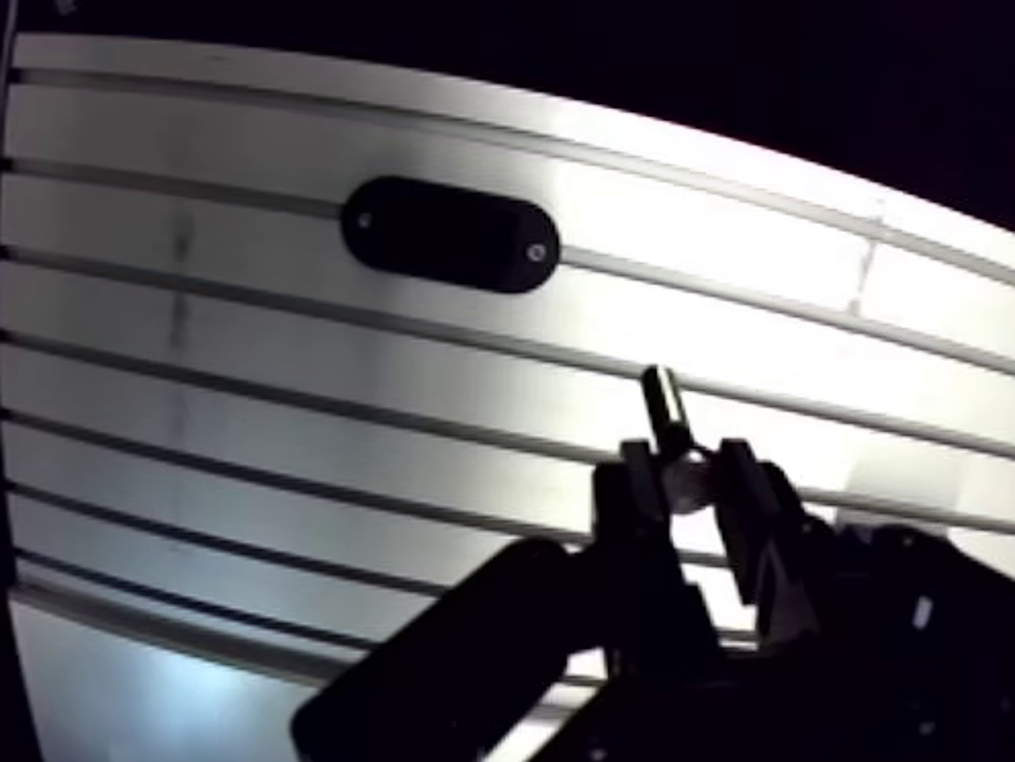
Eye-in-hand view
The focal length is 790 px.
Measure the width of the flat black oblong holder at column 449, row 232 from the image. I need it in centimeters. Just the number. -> 4.5
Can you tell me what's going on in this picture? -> A dark robotic gripper is in front of a pale, grooved surface with a black oblong piece on it, and a small shiny cylinder is near the gripper's tips.
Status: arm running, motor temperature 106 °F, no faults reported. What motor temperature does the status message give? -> 106 °F
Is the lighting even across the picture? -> No, the right side is glaringly bright while the gripper and the background are very dark.
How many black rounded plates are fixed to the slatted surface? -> There is one black rounded plate on the slatted surface.
